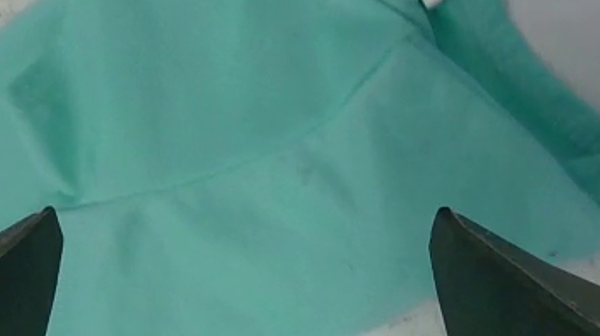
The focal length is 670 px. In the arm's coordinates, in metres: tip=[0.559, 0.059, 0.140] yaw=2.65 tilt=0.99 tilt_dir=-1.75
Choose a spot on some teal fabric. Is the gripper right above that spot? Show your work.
Teal fabric: at (238, 104)
Where the gripper would land: (370, 205)
Offset right in the picture ≈ -0.057 m
Offset up in the picture ≈ 0.041 m
Picture right, in the arm's axes = (cos(yaw), sin(yaw)) = (cos(2.65), sin(2.65)) = (-0.882, 0.472)
Picture up, in the arm's axes = (-sin(yaw), cos(yaw)) = (-0.472, -0.882)
Move = offset right · picture right + offset up · picture up = -0.057 · (-0.882, 0.472) + 0.041 · (-0.472, -0.882) = (0.031, -0.063) m
Target = tip + move = (0.559, 0.059) + (0.031, -0.063) = (0.590, -0.004) m
Length of the move = √(0.031² + (-0.063)²) = 0.070 m
Lined up (within 0.02 m)? 0.070 ≥ 0.02, so no
